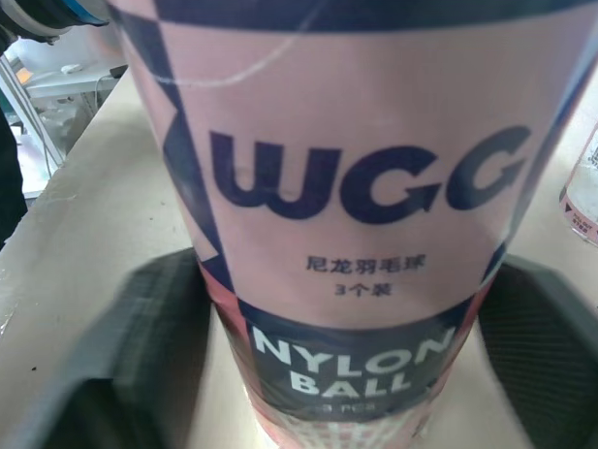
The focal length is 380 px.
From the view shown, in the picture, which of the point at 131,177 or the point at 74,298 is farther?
the point at 131,177

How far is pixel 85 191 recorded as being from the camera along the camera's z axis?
20.7 cm

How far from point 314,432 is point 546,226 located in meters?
0.149

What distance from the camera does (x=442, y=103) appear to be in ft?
0.121

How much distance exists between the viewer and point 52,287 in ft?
0.517

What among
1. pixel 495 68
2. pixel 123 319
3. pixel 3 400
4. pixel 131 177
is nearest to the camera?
pixel 495 68

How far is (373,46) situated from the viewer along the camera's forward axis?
0.033 meters

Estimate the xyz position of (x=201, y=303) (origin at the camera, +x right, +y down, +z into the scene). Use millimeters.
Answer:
(-18, 15, 71)

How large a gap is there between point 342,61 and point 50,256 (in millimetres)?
182

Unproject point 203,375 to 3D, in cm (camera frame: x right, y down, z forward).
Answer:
(-1.9, 2.9, 7.3)

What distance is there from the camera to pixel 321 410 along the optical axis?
0.069 meters

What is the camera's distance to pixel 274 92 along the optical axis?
0.124 ft

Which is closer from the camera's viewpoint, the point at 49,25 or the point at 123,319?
the point at 123,319

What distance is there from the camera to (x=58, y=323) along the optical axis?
145mm

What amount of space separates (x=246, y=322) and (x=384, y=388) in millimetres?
26

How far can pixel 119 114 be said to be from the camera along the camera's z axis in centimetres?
27.0

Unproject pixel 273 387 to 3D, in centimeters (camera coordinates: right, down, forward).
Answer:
(-0.5, 3.0, 6.9)

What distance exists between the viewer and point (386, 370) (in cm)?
6.2

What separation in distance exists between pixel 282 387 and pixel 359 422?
16mm

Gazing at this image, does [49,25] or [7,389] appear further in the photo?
[49,25]

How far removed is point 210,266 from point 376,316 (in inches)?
1.05

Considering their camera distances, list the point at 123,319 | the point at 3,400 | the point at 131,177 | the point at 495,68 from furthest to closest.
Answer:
1. the point at 131,177
2. the point at 3,400
3. the point at 123,319
4. the point at 495,68

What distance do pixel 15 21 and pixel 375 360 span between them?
320 mm
